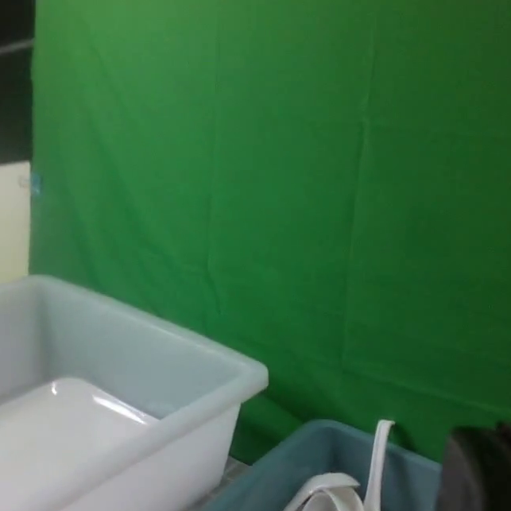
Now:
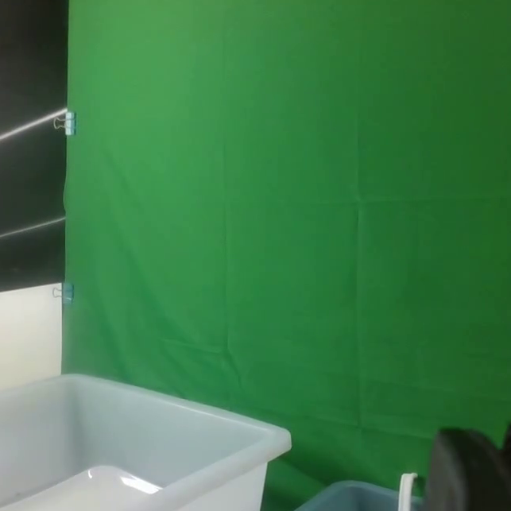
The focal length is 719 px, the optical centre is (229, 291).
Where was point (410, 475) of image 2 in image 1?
[388, 422]
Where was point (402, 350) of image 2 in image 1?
[395, 296]
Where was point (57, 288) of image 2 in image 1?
[24, 176]
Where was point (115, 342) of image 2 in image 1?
[86, 245]
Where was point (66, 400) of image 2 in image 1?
[33, 305]
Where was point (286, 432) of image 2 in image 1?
[264, 369]
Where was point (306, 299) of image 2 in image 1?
[296, 228]
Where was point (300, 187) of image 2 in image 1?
[301, 104]
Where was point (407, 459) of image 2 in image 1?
[386, 405]
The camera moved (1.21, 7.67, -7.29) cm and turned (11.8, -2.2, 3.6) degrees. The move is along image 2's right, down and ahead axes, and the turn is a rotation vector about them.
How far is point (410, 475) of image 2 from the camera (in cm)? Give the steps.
In image 1: (388, 422)
Lens distortion: small
Without the rotation = (388, 422) rotated by (-11.8, 2.2, -3.6) degrees = (441, 573)
Disparity in y = 573 - 475 = 98 px
Pixels from centre = 573 - 291 = 282 px
Depth = (focal length * move down - pixels from centre * move ahead) / disparity = (719 * 7.67 - 282 * (-7.29)) / 98 = (5514.73 - (-2055.78)) / 98 = 7570.51 / 98 = 77.3 cm
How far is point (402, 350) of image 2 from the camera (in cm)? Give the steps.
In image 1: (395, 296)
Lens distortion: small
Without the rotation = (395, 296) rotated by (-11.8, 2.2, -3.6) degrees = (433, 435)
Disparity in y = 435 - 350 = 85 px
Pixels from centre = 435 - 291 = 144 px
Depth = (focal length * move down - pixels from centre * move ahead) / disparity = (719 * 7.67 - 144 * (-7.29)) / 85 = (5514.73 - (-1049.76)) / 85 = 6564.49 / 85 = 77.2 cm
